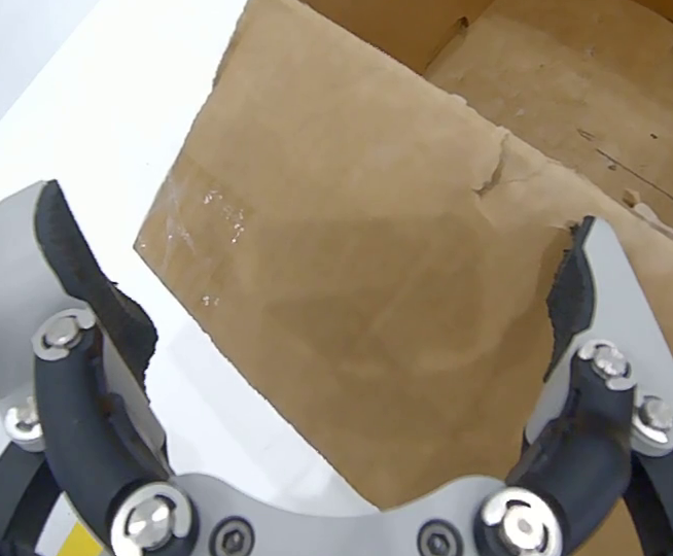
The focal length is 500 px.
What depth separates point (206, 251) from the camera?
18.9cm

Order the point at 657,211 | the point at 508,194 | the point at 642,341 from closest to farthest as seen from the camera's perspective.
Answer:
the point at 642,341
the point at 508,194
the point at 657,211

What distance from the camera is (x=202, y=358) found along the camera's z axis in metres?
0.29

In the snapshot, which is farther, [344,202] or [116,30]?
[116,30]

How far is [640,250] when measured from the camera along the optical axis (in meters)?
0.11

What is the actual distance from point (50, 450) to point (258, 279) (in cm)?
9.4

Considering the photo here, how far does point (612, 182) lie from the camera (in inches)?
11.25

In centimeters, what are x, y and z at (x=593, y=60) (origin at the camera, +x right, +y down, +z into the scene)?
(16.7, -13.9, 30.2)

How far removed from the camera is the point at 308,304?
0.501ft

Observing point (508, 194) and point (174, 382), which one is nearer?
point (508, 194)

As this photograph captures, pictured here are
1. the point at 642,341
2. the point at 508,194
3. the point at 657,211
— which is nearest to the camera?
the point at 642,341

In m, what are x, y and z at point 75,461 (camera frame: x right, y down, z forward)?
(-0.035, 0.025, 0.069)

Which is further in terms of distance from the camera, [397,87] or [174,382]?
[174,382]

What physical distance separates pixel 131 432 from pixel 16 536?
23 millimetres

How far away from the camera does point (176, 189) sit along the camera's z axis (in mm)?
189

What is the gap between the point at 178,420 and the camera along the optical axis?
28.7cm

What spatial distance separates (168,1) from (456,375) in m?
0.35

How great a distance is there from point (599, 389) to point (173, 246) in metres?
0.16

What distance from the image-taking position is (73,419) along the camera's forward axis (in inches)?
2.75

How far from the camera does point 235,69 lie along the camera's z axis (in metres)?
0.14

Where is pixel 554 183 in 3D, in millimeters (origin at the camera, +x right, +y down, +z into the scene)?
(54, -23, 120)

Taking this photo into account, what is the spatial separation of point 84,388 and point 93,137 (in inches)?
12.16
